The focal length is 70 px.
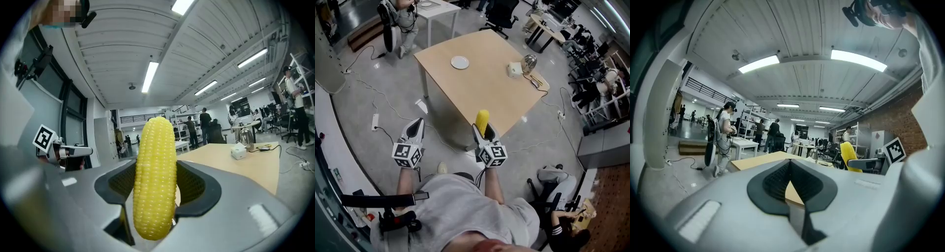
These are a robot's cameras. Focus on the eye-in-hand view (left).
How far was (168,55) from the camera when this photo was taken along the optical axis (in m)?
1.227

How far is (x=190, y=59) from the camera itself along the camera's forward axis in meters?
1.525

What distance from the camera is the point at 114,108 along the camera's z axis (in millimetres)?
3163

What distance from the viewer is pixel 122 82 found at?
203.8 centimetres

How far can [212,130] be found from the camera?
214.9cm

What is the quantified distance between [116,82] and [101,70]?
24.49 inches

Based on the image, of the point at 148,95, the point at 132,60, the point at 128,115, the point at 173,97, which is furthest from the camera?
the point at 128,115

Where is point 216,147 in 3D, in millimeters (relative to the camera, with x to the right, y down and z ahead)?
(804, 299, 837)

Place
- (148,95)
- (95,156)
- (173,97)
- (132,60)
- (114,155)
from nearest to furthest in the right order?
(132,60) < (95,156) < (114,155) < (148,95) < (173,97)

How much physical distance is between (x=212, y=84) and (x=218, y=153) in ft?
9.285

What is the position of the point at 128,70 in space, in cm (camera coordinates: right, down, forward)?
(-76.8, -147.3, 162.4)

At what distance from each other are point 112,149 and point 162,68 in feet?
9.218

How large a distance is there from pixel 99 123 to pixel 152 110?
372.4 cm

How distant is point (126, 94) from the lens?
9.045ft

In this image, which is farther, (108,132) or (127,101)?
(127,101)

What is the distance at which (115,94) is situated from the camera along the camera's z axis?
8.237 feet

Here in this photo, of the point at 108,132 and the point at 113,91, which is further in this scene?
the point at 113,91

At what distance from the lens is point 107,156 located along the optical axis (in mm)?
1796

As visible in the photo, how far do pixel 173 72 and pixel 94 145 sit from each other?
10.534ft

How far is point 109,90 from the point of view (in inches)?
86.58

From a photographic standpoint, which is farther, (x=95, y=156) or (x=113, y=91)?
(x=113, y=91)

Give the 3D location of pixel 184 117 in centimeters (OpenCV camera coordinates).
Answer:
(153.9, -45.8, 404.9)

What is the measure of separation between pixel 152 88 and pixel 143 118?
2.574m
